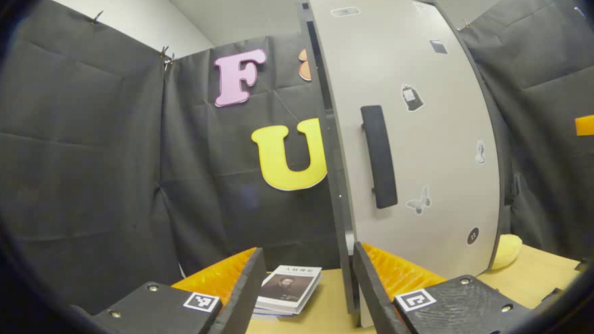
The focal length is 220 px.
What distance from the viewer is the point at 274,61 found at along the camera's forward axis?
1.028m

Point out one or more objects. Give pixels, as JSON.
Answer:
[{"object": "black vertical handle", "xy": [379, 158]}]

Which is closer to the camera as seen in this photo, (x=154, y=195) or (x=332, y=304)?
(x=332, y=304)

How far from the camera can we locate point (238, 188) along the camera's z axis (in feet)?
3.222

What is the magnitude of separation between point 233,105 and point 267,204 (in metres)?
0.585

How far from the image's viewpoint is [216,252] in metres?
0.990

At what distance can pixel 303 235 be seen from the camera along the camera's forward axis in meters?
0.959

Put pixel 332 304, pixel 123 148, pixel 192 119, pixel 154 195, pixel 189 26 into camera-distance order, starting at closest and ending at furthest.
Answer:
pixel 332 304 < pixel 123 148 < pixel 154 195 < pixel 192 119 < pixel 189 26

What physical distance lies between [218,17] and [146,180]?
2.384m

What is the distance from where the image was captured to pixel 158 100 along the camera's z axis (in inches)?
38.93

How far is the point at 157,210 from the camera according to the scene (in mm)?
881

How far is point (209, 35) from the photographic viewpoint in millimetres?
2250

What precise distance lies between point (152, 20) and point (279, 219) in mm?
2151

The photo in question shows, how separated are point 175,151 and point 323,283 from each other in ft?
3.263

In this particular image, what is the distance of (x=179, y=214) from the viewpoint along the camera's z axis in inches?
37.85

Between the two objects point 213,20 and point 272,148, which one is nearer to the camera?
point 272,148

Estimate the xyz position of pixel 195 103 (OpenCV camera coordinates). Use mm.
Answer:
(-556, -372, 1022)

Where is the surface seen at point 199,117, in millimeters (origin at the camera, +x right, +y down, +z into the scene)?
(-516, -282, 1015)
